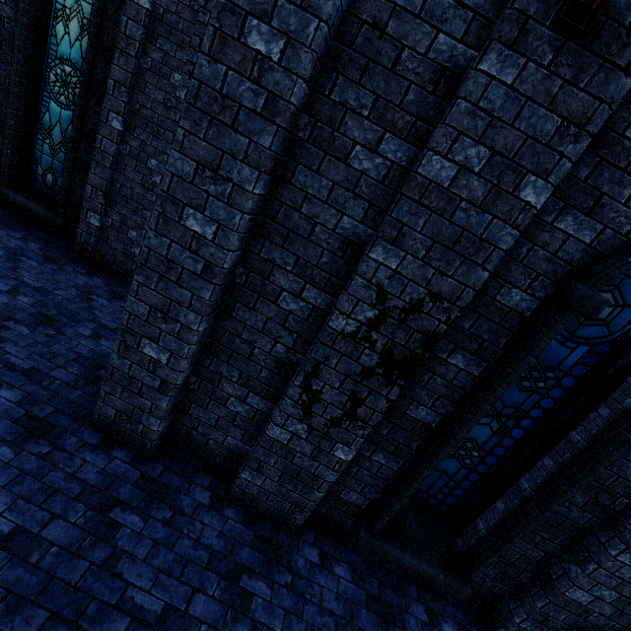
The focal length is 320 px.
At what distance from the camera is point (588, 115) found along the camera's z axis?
7.22 ft

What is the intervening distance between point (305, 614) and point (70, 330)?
5056 millimetres

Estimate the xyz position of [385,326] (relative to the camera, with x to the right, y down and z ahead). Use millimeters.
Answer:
(642, 105, 2912)

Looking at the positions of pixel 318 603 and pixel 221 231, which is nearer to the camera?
pixel 221 231

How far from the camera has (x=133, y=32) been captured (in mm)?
5316

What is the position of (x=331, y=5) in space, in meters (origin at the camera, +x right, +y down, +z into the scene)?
(0.12, -2.21, 2.25)

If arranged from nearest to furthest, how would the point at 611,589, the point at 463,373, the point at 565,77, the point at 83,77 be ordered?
1. the point at 565,77
2. the point at 463,373
3. the point at 611,589
4. the point at 83,77

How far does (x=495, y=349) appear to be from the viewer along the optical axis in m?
3.11

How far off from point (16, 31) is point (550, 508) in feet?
35.9

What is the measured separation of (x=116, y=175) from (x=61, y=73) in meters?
2.25

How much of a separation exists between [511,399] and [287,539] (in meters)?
3.17

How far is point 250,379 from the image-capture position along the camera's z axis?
3.66m

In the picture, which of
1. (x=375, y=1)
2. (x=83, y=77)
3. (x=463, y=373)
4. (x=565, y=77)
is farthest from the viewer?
(x=83, y=77)

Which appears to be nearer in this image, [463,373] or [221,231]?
[221,231]

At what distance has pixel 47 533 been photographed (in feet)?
9.39

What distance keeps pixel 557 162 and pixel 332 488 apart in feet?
13.2

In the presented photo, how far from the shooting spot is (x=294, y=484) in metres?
3.69

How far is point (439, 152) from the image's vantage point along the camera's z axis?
2.41 m

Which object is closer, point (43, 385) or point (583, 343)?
point (583, 343)

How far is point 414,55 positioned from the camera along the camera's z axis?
97.5 inches

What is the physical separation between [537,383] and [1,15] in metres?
10.7

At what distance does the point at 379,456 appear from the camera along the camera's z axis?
3.73m

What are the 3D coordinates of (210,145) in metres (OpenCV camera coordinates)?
(-0.88, -1.43, 2.65)
